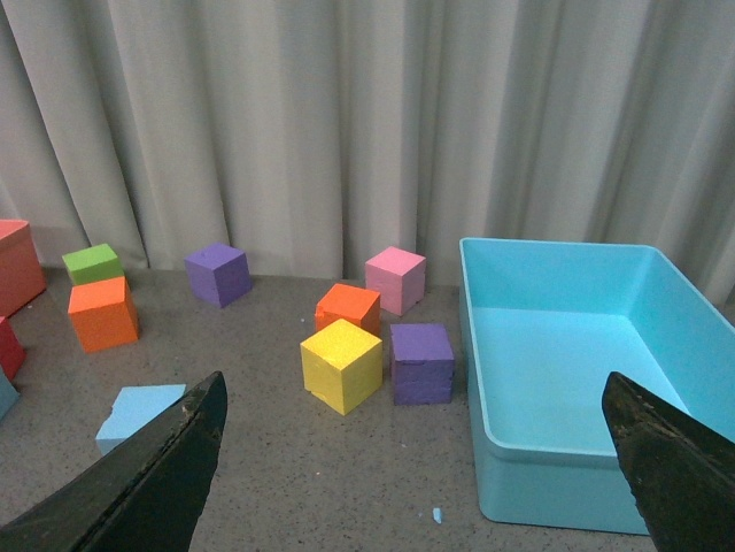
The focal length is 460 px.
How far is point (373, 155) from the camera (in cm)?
60.8
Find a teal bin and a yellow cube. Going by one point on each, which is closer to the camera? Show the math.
Teal bin: at (557, 315), depth ~ 60.7 cm
Yellow cube: at (342, 355), depth ~ 44.1 cm
Depths: 44.1 < 60.7
Closer to the camera: yellow cube
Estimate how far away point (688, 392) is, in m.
0.458
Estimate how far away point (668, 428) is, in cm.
8.0
